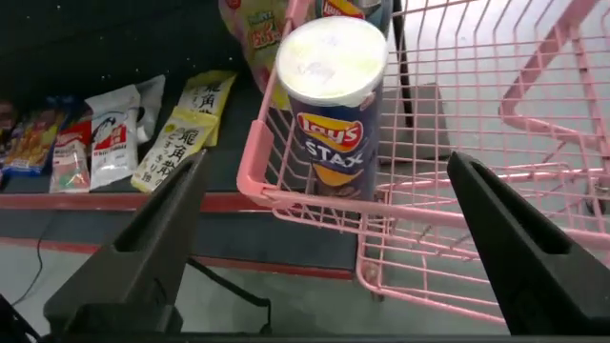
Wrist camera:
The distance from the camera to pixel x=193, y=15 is 577 mm.
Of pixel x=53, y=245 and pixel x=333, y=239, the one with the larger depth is pixel x=53, y=245.
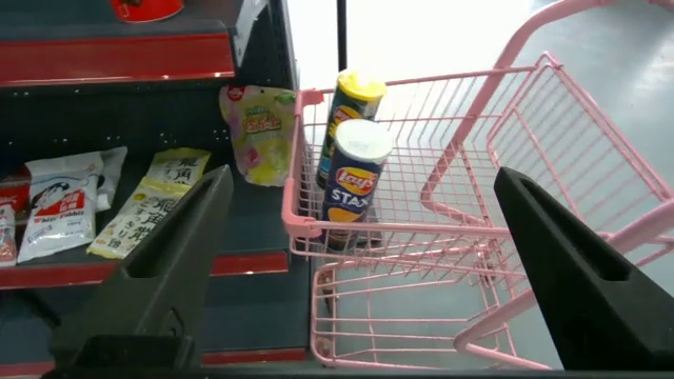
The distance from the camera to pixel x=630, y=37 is 2460 mm.
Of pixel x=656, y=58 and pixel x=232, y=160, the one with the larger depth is pixel x=656, y=58.
